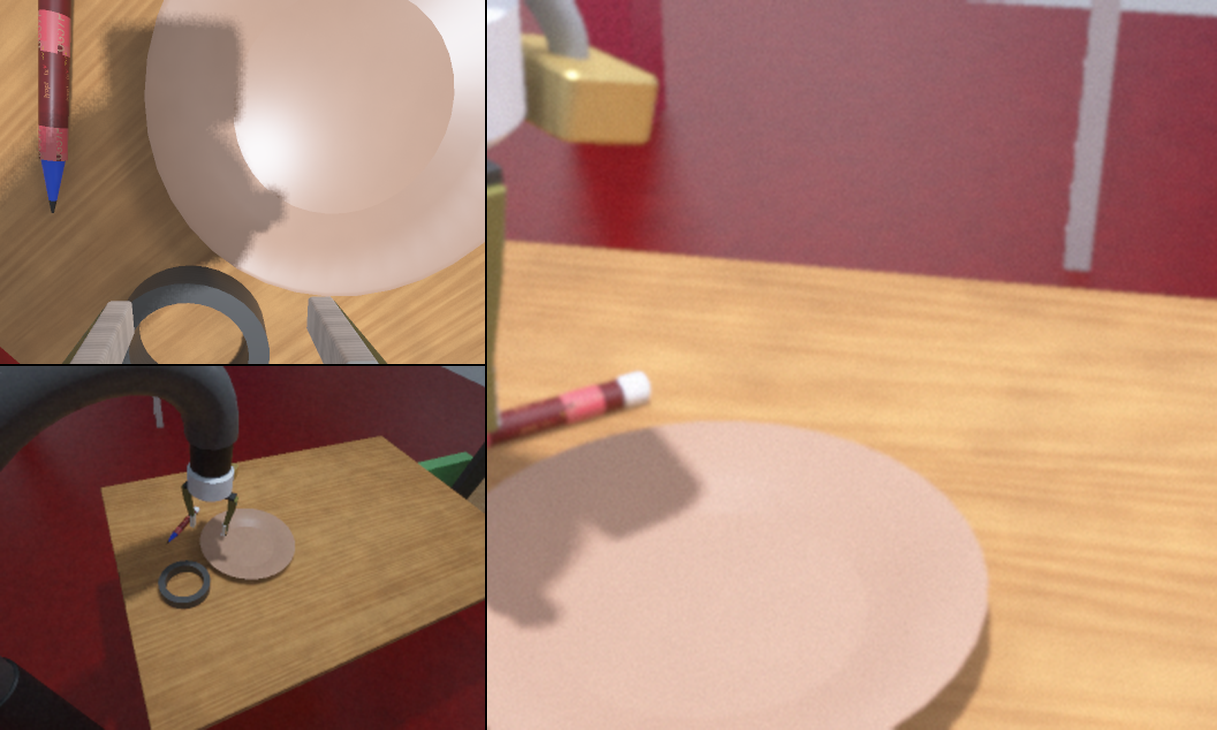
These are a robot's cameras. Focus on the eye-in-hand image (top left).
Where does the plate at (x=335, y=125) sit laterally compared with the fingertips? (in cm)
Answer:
6.8 centimetres to the right
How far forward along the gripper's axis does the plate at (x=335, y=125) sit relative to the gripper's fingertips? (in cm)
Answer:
9.1 centimetres
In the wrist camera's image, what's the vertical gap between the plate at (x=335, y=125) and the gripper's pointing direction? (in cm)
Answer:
6.3 centimetres up
